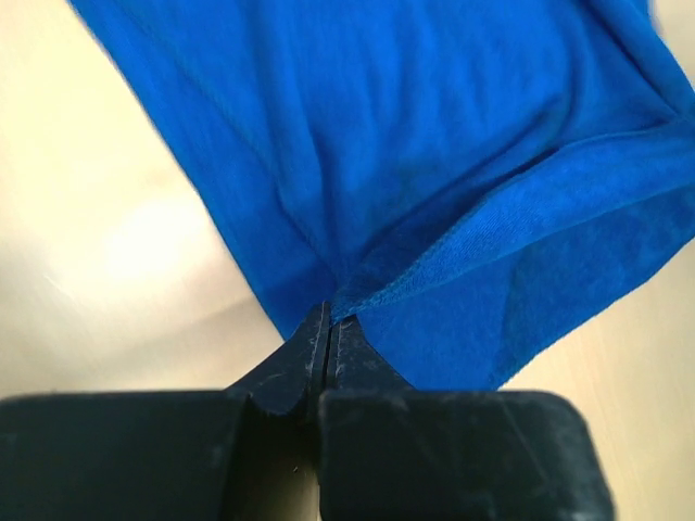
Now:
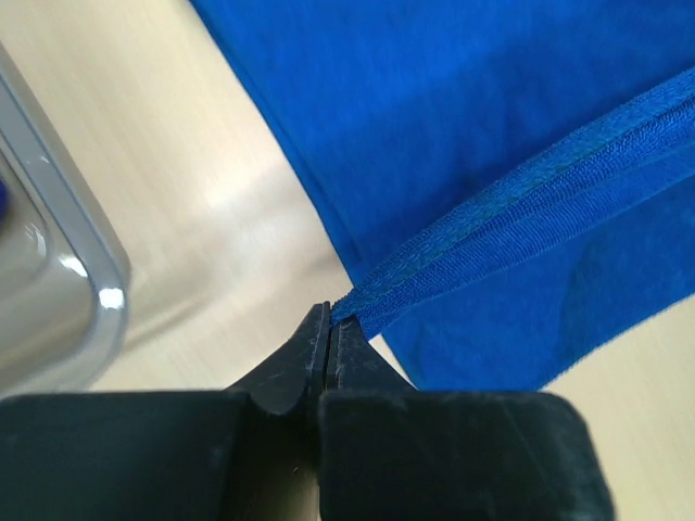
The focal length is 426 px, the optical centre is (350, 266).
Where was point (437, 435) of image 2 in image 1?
on the gripper
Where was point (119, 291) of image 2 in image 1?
out of view
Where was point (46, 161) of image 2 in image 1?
out of view
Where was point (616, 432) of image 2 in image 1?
out of view
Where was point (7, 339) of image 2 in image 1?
out of view
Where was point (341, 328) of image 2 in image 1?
on the gripper
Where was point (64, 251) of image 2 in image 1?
out of view
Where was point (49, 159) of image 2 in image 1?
out of view
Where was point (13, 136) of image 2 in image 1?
out of view
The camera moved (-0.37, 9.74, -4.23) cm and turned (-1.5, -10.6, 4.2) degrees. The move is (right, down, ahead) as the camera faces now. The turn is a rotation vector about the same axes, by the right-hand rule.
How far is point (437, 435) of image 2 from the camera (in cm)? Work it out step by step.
In image 1: it moves with the camera, so can't triangulate
Estimated depth: about 3.2 cm
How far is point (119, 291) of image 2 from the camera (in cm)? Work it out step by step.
In image 1: out of view, so can't triangulate
Estimated depth: about 17.0 cm
